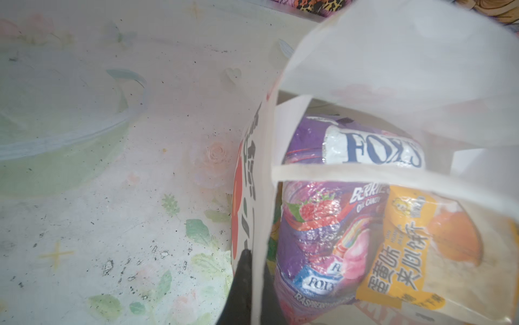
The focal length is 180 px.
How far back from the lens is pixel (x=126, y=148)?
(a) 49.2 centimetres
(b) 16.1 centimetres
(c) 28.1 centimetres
(c) 28.1 centimetres
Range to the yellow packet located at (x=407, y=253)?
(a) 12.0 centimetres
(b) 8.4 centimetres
(a) 12.0 centimetres
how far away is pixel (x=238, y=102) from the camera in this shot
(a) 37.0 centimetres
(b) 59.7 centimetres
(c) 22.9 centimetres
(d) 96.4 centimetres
(a) 37.0 centimetres
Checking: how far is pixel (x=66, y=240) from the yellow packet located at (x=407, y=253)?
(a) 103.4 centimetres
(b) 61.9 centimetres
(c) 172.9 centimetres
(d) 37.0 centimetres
(d) 37.0 centimetres
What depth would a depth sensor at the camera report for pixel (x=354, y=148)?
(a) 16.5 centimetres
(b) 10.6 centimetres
(b) 10.6 centimetres
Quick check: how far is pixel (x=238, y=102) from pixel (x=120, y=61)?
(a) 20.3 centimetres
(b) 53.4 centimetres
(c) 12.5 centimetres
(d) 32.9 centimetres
(a) 20.3 centimetres
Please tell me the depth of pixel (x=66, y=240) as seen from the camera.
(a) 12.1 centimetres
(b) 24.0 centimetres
(b) 24.0 centimetres
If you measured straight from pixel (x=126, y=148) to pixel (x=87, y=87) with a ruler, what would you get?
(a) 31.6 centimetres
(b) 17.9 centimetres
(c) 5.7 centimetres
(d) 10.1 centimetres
(d) 10.1 centimetres
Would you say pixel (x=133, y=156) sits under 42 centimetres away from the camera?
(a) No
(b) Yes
(b) Yes
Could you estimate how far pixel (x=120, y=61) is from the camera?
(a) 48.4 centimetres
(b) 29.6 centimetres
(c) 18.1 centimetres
(b) 29.6 centimetres
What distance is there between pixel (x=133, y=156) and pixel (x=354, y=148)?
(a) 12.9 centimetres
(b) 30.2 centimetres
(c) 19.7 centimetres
(b) 30.2 centimetres
